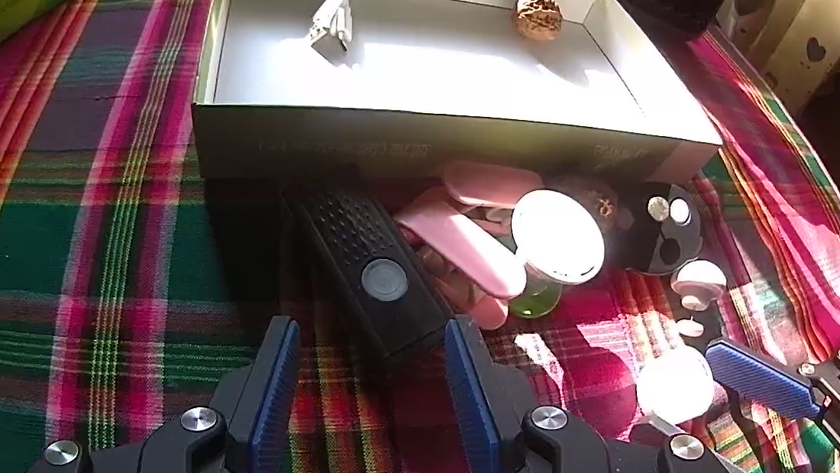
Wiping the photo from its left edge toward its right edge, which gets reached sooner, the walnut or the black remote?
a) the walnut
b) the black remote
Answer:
b
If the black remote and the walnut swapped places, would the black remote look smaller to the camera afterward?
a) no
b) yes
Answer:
b
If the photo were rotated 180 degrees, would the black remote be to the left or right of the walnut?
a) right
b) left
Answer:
a
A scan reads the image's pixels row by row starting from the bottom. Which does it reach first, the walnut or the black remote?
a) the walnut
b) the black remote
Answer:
b
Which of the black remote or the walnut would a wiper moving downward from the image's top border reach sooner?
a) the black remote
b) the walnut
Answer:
b
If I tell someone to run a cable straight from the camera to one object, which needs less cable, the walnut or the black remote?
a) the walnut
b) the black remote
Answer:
b
